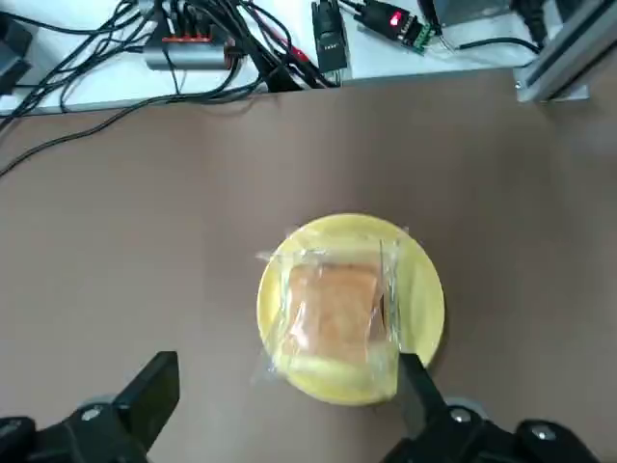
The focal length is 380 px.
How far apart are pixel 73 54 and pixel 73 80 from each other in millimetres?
33

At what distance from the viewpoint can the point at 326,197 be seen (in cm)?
40.9

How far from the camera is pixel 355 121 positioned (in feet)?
1.367

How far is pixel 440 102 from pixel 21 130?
496 millimetres

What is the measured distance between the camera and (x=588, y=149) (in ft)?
1.281

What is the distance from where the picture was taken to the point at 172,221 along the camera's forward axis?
16.56 inches

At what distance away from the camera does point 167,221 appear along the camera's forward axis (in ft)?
1.382

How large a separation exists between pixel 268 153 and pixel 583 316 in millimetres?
368

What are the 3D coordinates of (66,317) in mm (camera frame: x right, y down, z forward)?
(-274, 91, 417)

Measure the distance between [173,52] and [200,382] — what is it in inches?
14.40

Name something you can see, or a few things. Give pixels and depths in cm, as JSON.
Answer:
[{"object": "yellow plate", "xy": [431, 289], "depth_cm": 37.4}]

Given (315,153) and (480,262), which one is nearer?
(480,262)

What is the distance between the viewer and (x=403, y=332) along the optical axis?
0.382 m

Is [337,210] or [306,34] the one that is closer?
[337,210]

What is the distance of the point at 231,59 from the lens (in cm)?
43.2

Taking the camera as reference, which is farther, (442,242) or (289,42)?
(289,42)

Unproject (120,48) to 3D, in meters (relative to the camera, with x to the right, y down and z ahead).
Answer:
(-0.229, -0.227, 0.448)

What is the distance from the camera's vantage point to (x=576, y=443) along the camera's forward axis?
8.6 cm
